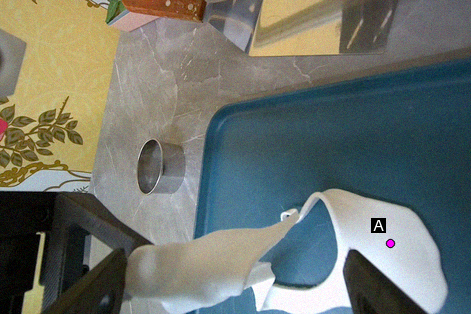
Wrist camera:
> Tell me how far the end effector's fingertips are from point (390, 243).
98 mm
